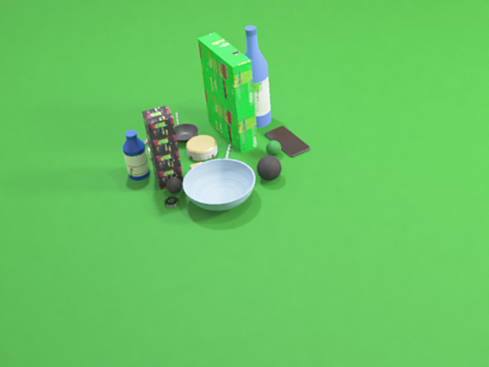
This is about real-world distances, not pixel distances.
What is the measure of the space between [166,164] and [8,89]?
0.829m

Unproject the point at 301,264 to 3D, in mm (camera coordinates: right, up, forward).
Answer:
(132, -187, 1693)

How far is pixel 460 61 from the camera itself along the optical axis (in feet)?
7.699

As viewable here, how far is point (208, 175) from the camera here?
194.3cm

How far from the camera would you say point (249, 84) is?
6.354 ft

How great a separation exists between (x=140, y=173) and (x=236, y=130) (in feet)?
0.950

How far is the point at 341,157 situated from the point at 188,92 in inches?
23.56

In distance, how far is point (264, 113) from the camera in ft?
6.963

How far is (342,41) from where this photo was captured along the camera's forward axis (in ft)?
8.245

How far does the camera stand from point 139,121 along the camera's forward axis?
7.285 feet

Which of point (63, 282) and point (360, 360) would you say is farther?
point (63, 282)

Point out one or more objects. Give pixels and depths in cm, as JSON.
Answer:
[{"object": "bowl", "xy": [186, 132], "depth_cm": 214.5}]

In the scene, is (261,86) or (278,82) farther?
(278,82)

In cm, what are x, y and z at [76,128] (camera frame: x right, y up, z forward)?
(-50.9, 16.6, 221.8)

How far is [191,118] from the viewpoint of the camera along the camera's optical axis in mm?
2211

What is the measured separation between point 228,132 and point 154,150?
0.283m

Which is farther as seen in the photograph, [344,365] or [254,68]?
[254,68]

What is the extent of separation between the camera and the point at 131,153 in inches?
76.17
